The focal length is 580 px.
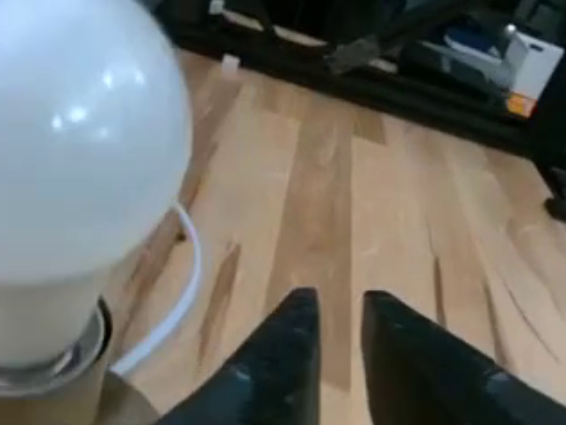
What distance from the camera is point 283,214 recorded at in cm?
34.6

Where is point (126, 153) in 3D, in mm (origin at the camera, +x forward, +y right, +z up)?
(82, -22, 8)

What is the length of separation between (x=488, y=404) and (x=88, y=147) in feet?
0.19

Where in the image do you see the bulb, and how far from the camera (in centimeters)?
[8, 117], 7.4 centimeters

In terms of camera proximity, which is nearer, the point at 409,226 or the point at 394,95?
the point at 409,226

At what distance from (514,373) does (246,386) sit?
254mm

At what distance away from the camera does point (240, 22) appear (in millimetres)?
580

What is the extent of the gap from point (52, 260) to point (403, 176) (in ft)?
1.24

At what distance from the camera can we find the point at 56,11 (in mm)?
77

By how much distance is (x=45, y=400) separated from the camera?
0.380ft

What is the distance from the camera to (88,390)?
0.13 meters

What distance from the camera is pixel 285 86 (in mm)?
528

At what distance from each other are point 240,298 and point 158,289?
0.04 metres

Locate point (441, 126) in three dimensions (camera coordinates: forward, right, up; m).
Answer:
(0.543, 0.147, 0.080)

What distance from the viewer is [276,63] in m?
0.53

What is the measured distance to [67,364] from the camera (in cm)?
12.2

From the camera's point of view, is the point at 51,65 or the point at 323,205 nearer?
the point at 51,65
